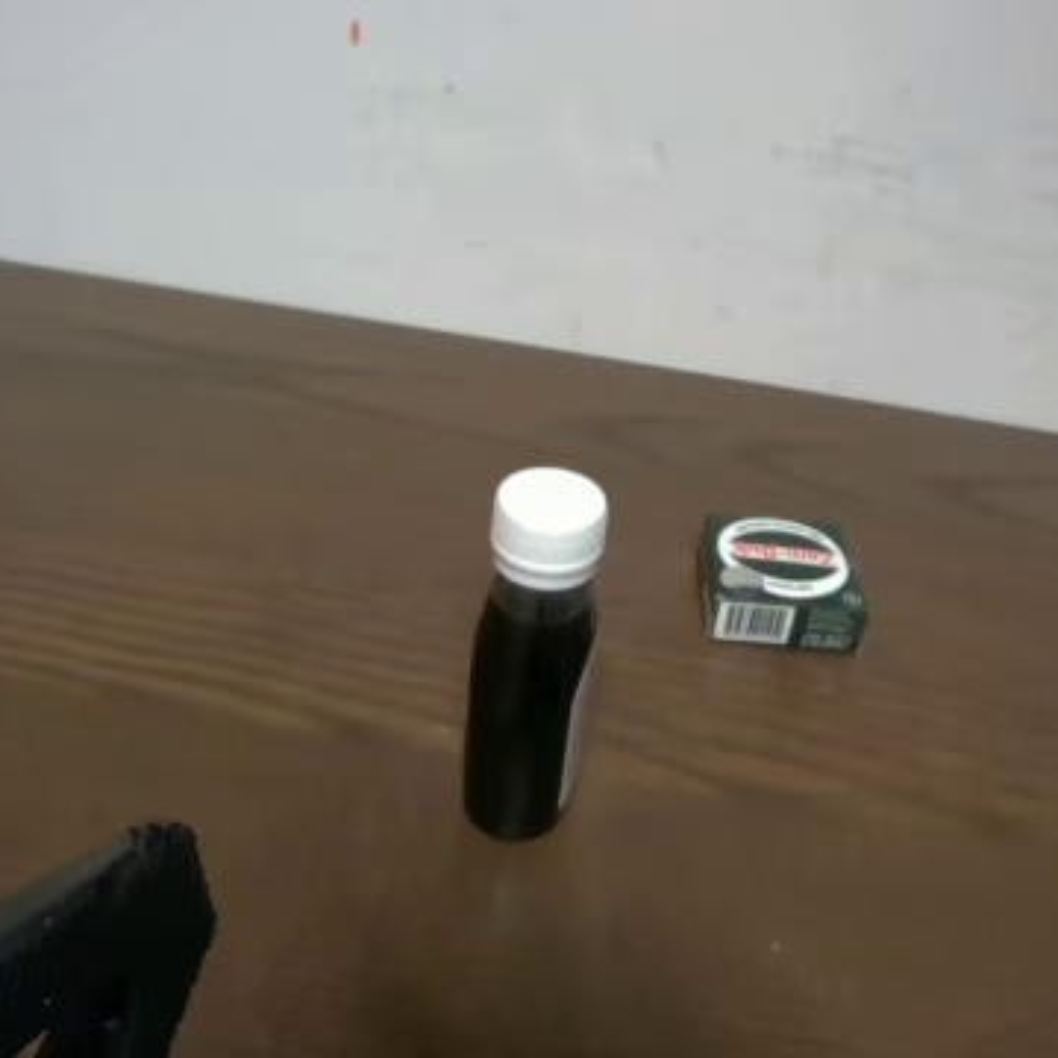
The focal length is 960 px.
Q: Where should a text box go to avoid covering the small dark green box located at (783, 589), right or left?
A: Left.
Q: Looking at this photo directly, which side of the picture is the small dark green box located at (783, 589) on, right or left?
A: Right.
